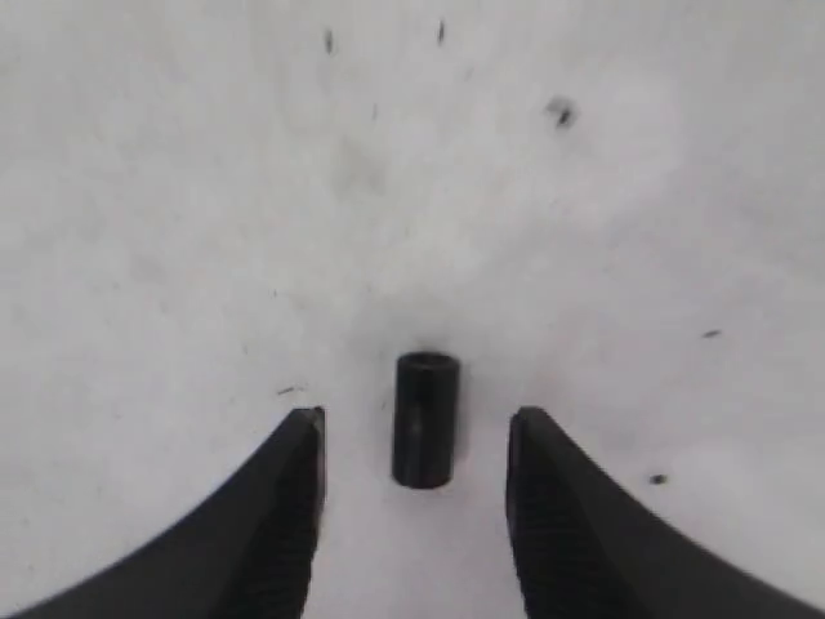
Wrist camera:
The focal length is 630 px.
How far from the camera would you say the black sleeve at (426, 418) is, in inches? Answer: 7.7 in.
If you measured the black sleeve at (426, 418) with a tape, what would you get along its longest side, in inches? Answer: 1.7 in.
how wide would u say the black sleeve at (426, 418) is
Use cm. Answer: 2.0 cm.
